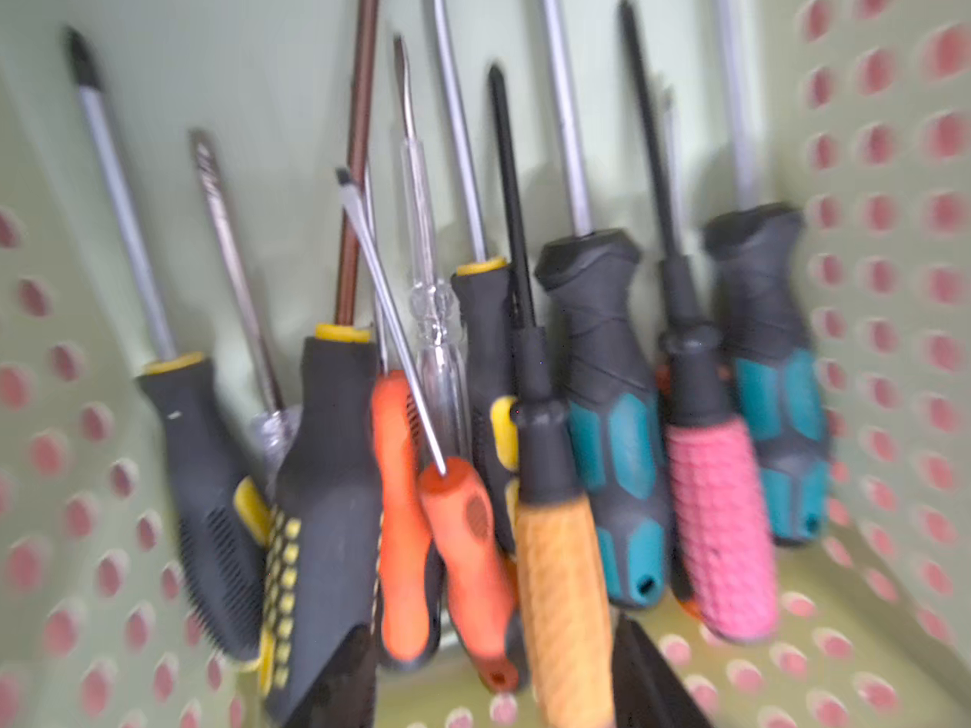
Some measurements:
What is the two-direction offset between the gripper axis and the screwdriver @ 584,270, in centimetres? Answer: 2.1 centimetres right and 4.2 centimetres up.
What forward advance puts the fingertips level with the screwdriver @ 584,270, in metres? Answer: Approximately 0.065 metres.
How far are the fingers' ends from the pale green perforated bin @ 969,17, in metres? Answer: Approximately 0.139 metres.
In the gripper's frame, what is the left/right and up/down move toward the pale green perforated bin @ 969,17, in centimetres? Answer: 8.9 centimetres right and 9.5 centimetres up.
